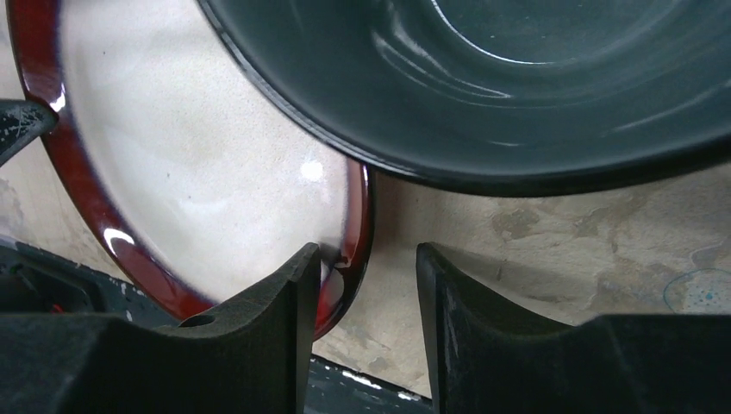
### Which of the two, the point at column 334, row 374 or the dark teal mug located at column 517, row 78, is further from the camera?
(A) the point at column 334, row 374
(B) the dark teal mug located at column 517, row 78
A

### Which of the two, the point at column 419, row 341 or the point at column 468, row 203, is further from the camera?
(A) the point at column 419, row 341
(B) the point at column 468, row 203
A

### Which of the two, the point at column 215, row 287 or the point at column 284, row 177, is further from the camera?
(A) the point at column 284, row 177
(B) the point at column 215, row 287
B

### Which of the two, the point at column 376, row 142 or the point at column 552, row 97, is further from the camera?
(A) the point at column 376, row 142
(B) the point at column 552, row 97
B

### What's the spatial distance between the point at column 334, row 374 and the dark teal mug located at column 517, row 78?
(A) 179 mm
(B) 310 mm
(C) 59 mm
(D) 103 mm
A

